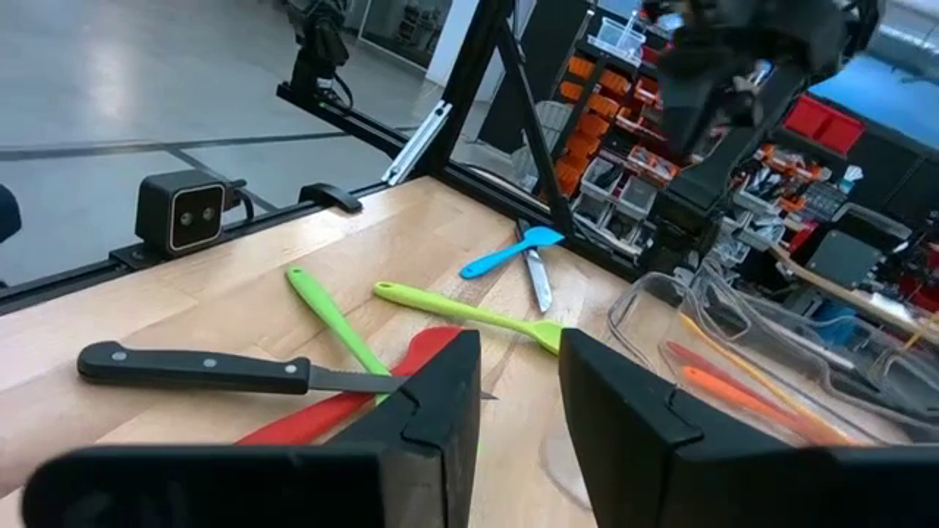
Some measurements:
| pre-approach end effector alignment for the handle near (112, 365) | Left 0.180 metres and down 0.065 metres. |
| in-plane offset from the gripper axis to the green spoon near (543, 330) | Right 0.052 metres and down 0.144 metres. |
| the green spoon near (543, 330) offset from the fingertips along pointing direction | 0.275 metres. |
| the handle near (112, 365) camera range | 0.220 metres. |
